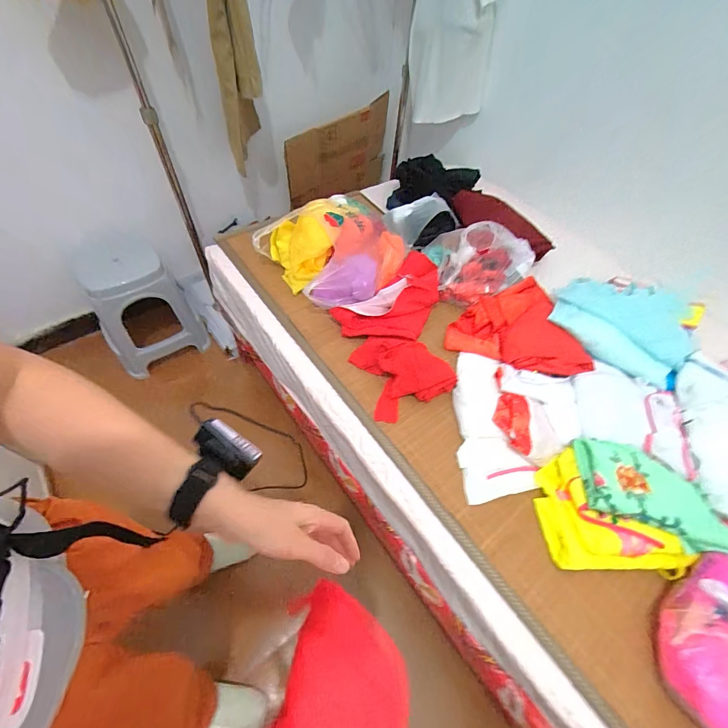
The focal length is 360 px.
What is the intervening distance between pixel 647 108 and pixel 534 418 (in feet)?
5.085

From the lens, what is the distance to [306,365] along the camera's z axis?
0.909 m

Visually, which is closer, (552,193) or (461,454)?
(461,454)

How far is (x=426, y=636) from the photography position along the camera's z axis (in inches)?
50.87

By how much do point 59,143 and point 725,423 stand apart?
2.080 metres

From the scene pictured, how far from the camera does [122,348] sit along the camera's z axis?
1.371 m

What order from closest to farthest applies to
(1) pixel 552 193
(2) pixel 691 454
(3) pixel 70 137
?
1. (2) pixel 691 454
2. (3) pixel 70 137
3. (1) pixel 552 193

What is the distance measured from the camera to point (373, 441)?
805 mm

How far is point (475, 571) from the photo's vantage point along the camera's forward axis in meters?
0.673

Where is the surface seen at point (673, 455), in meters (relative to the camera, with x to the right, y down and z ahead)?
(0.665, 0.196, 0.771)

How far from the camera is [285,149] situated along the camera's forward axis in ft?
4.988

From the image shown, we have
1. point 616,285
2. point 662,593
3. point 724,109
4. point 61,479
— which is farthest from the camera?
point 724,109

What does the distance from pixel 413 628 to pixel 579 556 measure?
2.965 ft

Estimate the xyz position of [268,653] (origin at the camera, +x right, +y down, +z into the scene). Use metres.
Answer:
(-0.274, 0.833, 1.033)

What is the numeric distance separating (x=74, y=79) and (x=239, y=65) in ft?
1.658

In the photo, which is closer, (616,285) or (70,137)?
(616,285)

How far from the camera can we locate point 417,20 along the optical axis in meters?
1.664

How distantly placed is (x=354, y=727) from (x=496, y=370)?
28.69 inches

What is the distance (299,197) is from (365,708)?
6.350 ft

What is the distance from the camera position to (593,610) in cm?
64.9

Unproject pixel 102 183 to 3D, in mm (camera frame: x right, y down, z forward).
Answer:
(-985, -681, 1353)

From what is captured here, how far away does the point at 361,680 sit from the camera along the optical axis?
0.332 m

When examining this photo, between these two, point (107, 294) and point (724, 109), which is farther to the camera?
point (724, 109)
